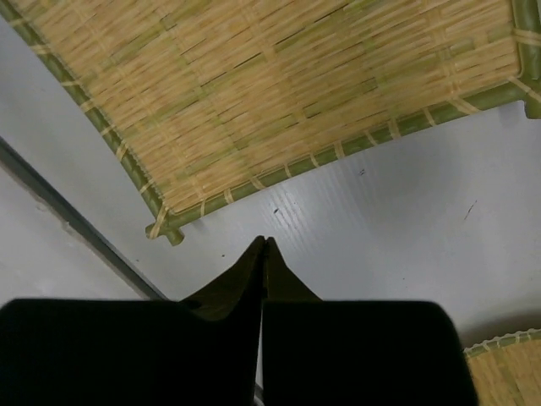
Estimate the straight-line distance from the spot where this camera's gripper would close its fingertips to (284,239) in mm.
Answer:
82

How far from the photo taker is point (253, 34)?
155 mm

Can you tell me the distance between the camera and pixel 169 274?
267mm

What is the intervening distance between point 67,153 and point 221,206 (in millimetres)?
106

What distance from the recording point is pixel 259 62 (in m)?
0.161

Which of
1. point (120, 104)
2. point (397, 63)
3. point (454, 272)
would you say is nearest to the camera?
point (397, 63)

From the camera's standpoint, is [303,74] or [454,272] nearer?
[303,74]

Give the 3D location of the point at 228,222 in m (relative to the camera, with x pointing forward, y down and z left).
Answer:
(0.227, 0.015, 0.034)

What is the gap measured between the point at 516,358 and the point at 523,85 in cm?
22.6

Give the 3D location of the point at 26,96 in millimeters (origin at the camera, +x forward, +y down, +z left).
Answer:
(189, -60, 145)

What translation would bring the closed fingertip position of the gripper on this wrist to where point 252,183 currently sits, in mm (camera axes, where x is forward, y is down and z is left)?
(44, -29, 9)

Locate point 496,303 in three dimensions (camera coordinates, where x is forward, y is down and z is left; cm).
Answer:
(24.4, 7.6, -16.3)

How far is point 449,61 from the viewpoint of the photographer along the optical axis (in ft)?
0.489

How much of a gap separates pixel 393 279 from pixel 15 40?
0.888 feet

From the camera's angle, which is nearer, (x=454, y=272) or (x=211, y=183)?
(x=211, y=183)

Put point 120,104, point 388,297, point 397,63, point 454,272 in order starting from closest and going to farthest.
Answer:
point 397,63
point 120,104
point 454,272
point 388,297

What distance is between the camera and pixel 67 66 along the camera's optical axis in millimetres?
169

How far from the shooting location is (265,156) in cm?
18.7

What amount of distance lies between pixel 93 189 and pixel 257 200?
11.3 cm

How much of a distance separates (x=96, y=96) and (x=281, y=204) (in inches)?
4.77

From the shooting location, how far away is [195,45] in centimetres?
16.0

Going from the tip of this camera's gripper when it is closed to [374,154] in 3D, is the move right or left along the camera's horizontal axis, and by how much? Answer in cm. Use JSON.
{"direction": "right", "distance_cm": 6.0}

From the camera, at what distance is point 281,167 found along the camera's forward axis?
18.9 centimetres

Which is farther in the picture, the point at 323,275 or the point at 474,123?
the point at 323,275

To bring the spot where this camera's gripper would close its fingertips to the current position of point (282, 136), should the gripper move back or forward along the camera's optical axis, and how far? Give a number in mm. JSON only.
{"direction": "forward", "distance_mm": 32}

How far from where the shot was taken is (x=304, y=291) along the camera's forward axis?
3.42 inches

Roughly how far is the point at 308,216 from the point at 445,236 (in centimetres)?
8.9
